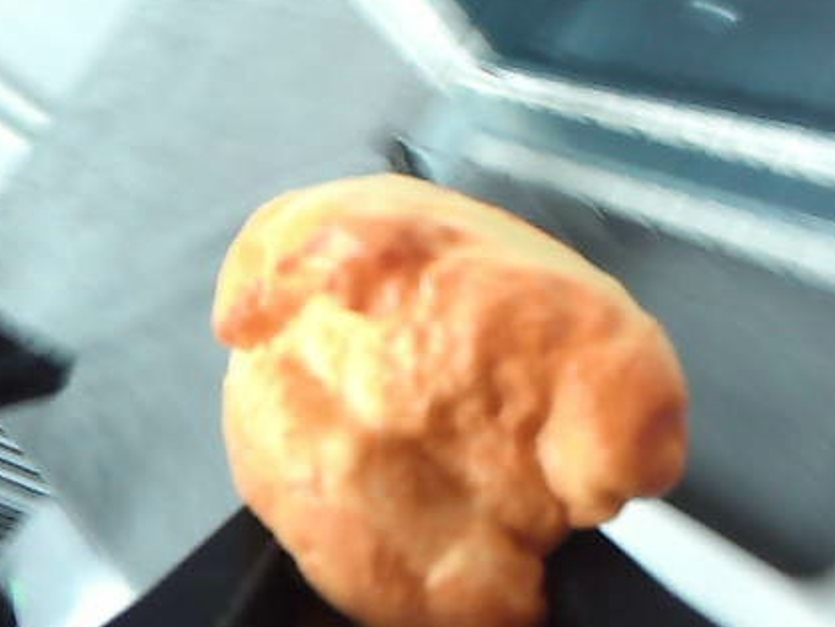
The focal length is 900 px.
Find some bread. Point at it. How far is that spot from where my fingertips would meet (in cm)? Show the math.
Where the fingertips would meet: at (408, 486), depth ≈ 12.3 cm
Bread: at (450, 394), depth ≈ 8.5 cm
Forward = object depth − fingertip depth = 8.5 − 12.3 = -3.8 cm
Right of the fingertips ≈ 0.4 cm
Down from the fingertips ≈ -1.8 cm
Total distance = √(forward² + right² + down²) = √((-3.8)² + 0.4² + (-1.8)²) = 4.2 cm
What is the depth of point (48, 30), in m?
1.312
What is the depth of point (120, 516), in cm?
49.7
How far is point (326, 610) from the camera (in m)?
0.094
